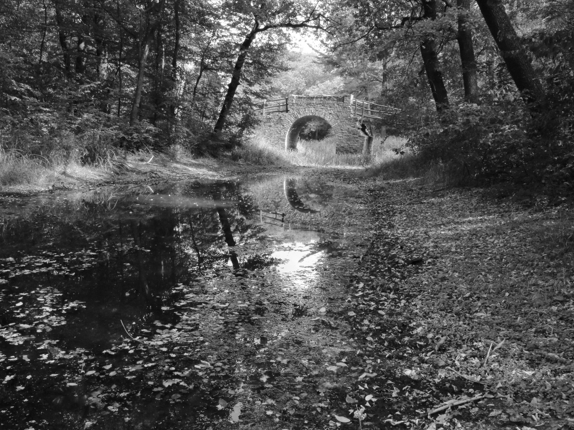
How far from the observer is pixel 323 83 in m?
55.2

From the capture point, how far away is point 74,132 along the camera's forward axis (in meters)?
12.5

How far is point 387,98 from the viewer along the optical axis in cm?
1558

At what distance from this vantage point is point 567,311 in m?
3.23

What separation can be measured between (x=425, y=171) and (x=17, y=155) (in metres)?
10.4

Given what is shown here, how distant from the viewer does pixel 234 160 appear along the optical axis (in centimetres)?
1948

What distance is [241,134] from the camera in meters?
20.7

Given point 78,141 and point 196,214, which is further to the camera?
point 78,141

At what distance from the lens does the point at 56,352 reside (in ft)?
9.12

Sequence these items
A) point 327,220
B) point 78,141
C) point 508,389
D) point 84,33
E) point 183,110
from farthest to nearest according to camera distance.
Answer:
point 183,110
point 84,33
point 78,141
point 327,220
point 508,389

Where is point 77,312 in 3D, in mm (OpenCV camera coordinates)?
(-1671, 776, 3447)

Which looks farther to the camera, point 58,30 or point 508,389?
point 58,30

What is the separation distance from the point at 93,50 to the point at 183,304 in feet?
52.9

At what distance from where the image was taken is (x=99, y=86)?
1520cm

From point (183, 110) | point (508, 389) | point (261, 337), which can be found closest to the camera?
point (508, 389)

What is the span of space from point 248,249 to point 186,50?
14.8 meters

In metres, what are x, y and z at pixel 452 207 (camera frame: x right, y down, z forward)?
(2.76, -0.13, 7.57)

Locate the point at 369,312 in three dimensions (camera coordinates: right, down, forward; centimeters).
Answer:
(69, 81, 371)

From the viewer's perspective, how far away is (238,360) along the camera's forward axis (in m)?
2.82

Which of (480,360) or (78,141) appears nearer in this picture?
(480,360)

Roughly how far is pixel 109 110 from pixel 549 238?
48.7 ft

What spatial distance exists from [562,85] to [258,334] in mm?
6250

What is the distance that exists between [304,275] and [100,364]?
2400mm
